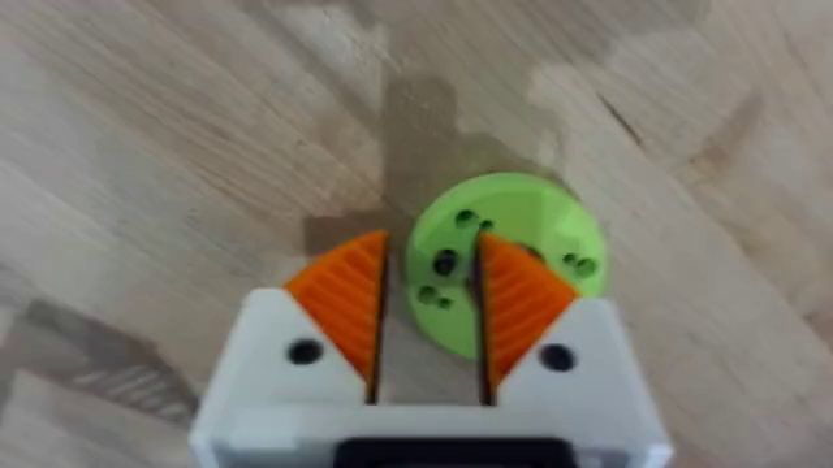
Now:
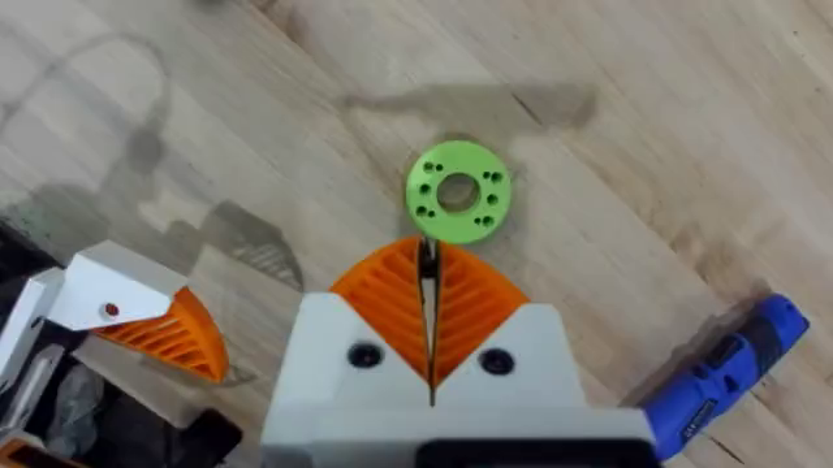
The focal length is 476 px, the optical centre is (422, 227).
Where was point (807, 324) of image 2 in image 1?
out of view
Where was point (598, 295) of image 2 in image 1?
[700, 422]
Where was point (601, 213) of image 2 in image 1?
[730, 305]
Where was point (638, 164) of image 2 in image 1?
[810, 224]
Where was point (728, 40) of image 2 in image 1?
out of view
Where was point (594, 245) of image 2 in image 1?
[708, 352]
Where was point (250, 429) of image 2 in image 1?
out of view
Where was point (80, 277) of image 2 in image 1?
out of view
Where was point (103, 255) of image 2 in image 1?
out of view
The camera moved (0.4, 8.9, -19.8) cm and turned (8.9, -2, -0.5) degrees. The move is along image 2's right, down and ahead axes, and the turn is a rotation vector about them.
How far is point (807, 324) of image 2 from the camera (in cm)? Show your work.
Same point in image 1: out of view, so can't triangulate
Depth ≈ 42.3 cm
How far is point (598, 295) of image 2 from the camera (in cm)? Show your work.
Same point in image 1: (700, 422)
Lens distortion: small
Corrected for the turn = (700, 422) rotated by (-8.9, 2, 0.5) degrees = (745, 524)
Parallax in y = 524 - 295 = 229 px
Pixels from centre = 524 - 227 = 297 px
Depth = (focal length × move down - pixels from centre × move ahead) / parallax = (476 × 8.9 - 297 × (-19.8)) / 229 = (4236.4 - (-5880.6)) / 229 = 10117 / 229 = 44.2 cm
